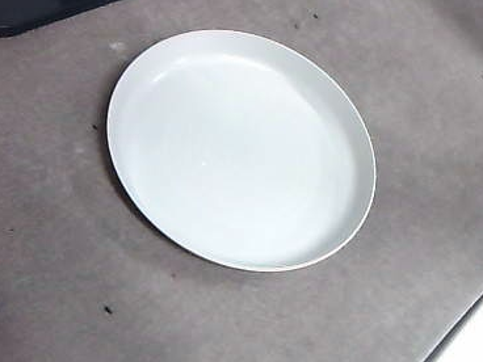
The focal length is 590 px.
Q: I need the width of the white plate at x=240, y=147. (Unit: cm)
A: 18.8
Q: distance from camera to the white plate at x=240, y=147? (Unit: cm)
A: 41.6
